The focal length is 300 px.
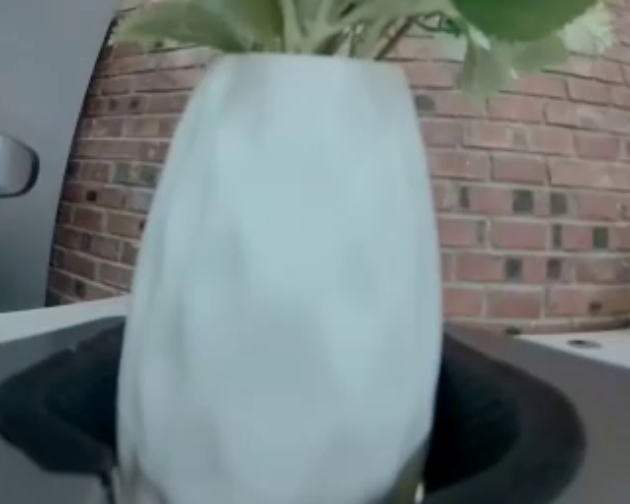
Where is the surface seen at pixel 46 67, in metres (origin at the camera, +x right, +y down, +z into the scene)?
(-0.559, -0.350, 0.385)

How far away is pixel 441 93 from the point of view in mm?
494

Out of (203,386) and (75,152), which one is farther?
(75,152)

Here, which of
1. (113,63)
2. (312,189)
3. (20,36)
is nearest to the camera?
(312,189)

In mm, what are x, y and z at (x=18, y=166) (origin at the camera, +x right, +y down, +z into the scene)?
(-118, -27, 82)

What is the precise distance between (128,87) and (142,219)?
1.137ft

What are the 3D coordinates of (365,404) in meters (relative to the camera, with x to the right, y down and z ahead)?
(0.010, 0.029, 0.058)

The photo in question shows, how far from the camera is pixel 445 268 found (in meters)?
0.514

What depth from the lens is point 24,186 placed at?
0.090 metres

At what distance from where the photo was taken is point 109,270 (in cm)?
59.1

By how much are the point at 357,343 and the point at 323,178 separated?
0.031 metres

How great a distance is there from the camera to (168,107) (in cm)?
55.7

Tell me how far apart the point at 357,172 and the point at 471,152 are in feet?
1.783

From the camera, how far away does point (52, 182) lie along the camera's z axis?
0.499 metres

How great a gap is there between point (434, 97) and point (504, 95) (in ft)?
0.477

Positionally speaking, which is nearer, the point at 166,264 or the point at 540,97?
the point at 166,264

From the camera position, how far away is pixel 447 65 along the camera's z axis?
488mm

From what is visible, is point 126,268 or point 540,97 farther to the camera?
point 126,268

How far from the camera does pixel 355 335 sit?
0.056 m

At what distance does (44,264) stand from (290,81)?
77.1 cm

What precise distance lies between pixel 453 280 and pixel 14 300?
0.864m

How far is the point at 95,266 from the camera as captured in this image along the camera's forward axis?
23.45 inches

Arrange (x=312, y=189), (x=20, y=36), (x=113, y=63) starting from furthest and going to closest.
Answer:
(x=113, y=63) > (x=20, y=36) > (x=312, y=189)
